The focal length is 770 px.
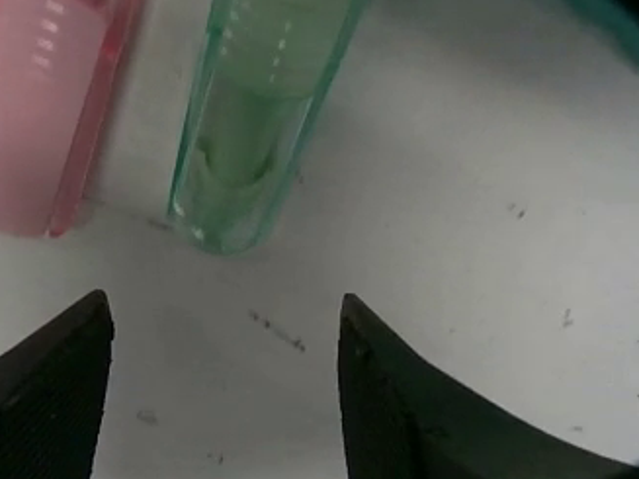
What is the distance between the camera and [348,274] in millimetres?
168

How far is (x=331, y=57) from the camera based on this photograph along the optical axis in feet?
0.457

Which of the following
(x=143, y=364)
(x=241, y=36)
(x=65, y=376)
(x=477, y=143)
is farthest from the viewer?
(x=143, y=364)

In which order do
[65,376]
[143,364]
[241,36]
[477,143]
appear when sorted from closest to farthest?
[65,376] < [241,36] < [477,143] < [143,364]

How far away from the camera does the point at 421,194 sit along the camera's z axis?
160 millimetres

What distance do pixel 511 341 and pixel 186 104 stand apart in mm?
91

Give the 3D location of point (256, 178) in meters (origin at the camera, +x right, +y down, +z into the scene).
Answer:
(-0.012, -0.012, 0.148)

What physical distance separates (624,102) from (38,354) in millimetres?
118

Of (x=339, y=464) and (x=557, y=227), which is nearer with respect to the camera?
(x=557, y=227)

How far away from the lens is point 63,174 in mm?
144

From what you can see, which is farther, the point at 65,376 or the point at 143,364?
the point at 143,364

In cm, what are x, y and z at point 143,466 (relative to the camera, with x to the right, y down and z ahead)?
(-4.5, 5.7, 19.1)

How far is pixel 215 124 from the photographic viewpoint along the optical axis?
141mm

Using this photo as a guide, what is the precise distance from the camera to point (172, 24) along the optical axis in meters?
0.140

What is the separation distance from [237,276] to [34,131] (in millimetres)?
53

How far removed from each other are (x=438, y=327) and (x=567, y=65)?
0.063 metres

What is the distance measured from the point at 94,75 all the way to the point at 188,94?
1.9 cm

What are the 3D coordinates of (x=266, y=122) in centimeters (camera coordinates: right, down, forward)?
(-1.0, -2.2, 14.1)

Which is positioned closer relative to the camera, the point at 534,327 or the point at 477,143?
the point at 477,143

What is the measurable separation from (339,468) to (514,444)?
0.119m

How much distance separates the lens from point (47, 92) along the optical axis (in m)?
0.135

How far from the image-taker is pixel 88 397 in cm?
12.7

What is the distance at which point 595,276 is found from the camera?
173mm
